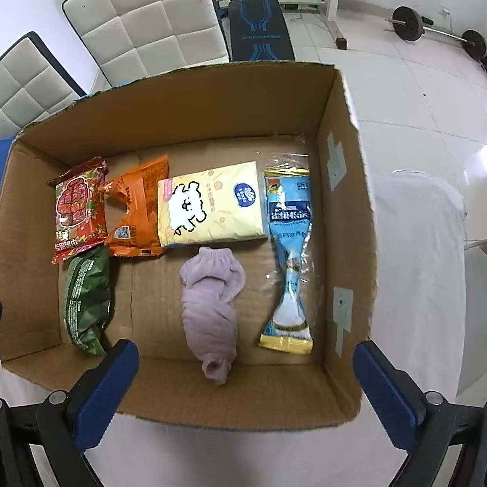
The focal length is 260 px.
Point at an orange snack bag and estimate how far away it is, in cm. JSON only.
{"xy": [136, 234], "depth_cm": 23.1}
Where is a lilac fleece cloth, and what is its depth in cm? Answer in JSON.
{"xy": [213, 277], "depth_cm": 21.9}
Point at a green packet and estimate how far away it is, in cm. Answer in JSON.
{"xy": [87, 300], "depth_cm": 22.3}
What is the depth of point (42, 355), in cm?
22.0
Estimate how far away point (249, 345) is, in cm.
24.8
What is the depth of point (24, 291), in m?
0.218
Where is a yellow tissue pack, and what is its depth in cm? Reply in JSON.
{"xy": [215, 205], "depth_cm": 20.8}
